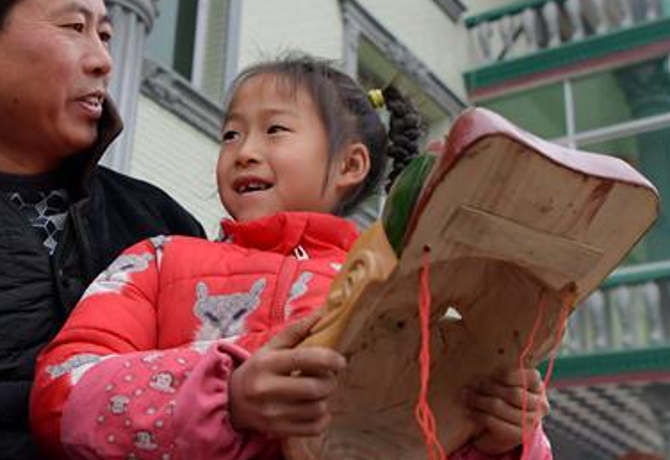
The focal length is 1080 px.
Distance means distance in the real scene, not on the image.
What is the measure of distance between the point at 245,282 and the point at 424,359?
1.18 ft

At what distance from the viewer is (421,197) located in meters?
1.06

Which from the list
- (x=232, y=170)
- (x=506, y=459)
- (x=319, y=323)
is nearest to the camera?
(x=319, y=323)

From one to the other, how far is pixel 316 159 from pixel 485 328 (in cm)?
49

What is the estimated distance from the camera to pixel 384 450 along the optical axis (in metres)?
1.27

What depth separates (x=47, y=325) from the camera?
136cm

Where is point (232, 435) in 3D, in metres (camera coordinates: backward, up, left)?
(-1.18, -0.23, 0.11)

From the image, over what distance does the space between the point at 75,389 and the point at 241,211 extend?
0.49 m

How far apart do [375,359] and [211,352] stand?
18cm

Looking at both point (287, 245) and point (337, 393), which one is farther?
point (287, 245)

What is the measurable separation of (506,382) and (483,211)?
1.05ft

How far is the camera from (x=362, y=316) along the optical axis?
1127mm

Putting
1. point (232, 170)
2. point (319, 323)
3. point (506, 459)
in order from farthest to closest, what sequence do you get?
1. point (232, 170)
2. point (506, 459)
3. point (319, 323)

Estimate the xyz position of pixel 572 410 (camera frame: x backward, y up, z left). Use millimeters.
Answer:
(-9824, -1572, -2044)

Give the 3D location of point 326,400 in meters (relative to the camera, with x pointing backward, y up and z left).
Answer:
(-1.15, -0.18, 0.01)

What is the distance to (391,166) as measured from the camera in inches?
75.6

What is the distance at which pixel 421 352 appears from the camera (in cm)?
120

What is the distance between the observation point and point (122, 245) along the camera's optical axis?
156 centimetres

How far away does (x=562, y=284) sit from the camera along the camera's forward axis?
1.17 meters

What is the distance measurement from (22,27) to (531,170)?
74 centimetres

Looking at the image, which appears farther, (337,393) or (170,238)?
(170,238)

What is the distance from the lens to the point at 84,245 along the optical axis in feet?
4.86
